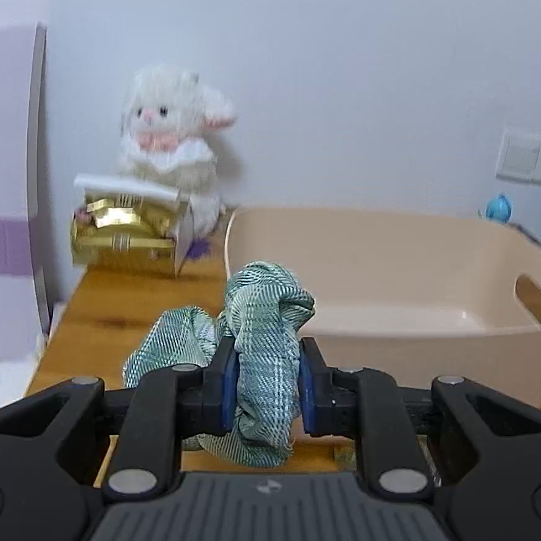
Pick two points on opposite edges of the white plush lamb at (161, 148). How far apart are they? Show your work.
Real size ≈ 13.1 cm
Endpoints: (121, 143), (216, 156)
Size in the image = √((216 - 121)² + (156 - 143)²) = 96 px
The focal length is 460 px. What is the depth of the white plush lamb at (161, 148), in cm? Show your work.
Distance = focal length × real size / size in the image = 460 × 13.1 / 96 = 62.8 cm
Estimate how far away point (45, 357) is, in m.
0.377
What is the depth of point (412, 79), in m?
0.692
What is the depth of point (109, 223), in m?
0.523
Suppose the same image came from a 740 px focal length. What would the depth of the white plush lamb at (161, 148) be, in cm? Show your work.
Distance = focal length × real size / size in the image = 740 × 13.1 / 96 = 101.0 cm
